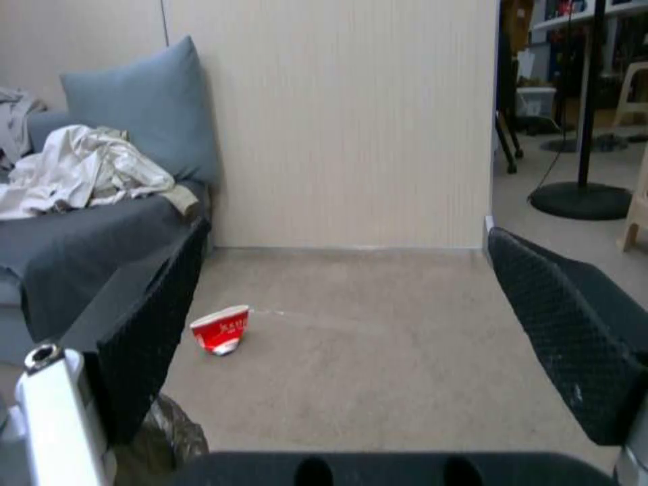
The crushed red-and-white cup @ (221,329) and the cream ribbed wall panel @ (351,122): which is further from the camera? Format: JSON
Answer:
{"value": "cream ribbed wall panel"}
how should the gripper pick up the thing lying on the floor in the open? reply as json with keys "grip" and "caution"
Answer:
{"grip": "close the jaws gently around its sides", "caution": "squeeze lightly, it looks thin and easy to crush further"}
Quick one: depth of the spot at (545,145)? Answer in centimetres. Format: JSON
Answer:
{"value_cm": 268}
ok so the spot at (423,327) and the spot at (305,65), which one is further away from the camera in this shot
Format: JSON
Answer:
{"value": "spot at (305,65)"}
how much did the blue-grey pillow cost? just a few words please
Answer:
can't tell from the photo
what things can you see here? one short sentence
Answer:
there's a grey sofa with a blue-grey pillow and a pile of clothes, a red and white cup on the floor, a dark plastic bag, a cream wall panel, and some furniture in the background.
